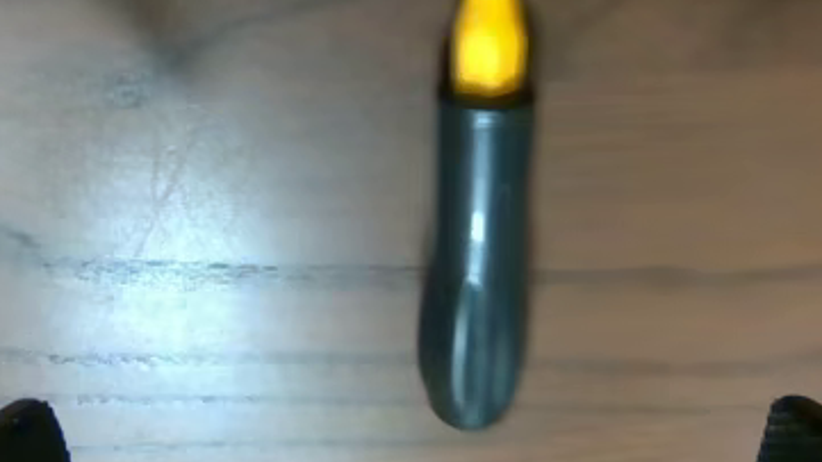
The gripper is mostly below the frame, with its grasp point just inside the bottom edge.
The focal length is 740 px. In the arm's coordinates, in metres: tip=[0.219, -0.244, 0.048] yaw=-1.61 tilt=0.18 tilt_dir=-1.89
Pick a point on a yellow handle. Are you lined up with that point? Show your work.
Yellow handle: at (488, 42)
Where the gripper would land: (348, 225)
Offset right in the image ≈ 0.022 m
Offset up in the image ≈ 0.041 m
Image right, in the arm's axes = (cos(yaw), sin(yaw)) = (cos(-1.61), sin(-1.61)) = (-0.039, -0.999)
Image up, in the arm's axes = (-sin(yaw), cos(yaw)) = (0.999, -0.039)
Move = offset right · image right + offset up · image up = 0.022 · (-0.039, -0.999) + 0.041 · (0.999, -0.039) = (0.040, -0.024) m
New position = tip + move = (0.219, -0.244) + (0.040, -0.024) = (0.259, -0.268) m
Distance to move = √(0.040² + (-0.024)²) = 0.047 m
Lined up (within 0.02 m)? 0.047 ≥ 0.02, so no
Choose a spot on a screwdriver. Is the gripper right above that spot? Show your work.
Screwdriver: at (474, 301)
Where the gripper would land: (348, 225)
Offset right in the image ≈ 0.022 m
Offset up in the image ≈ -0.008 m
Image right, in the arm's axes = (cos(yaw), sin(yaw)) = (cos(-1.61), sin(-1.61)) = (-0.039, -0.999)
Image up, in the arm's axes = (-sin(yaw), cos(yaw)) = (0.999, -0.039)
Move = offset right · image right + offset up · image up = 0.022 · (-0.039, -0.999) + (-0.008) · (0.999, -0.039) = (-0.009, -0.022) m
New position = tip + move = (0.219, -0.244) + (-0.009, -0.022) = (0.210, -0.266) m
Distance to move = √((-0.009)² + (-0.022)²) = 0.024 m
Lined up (within 0.02 m)? 0.024 ≥ 0.02, so no
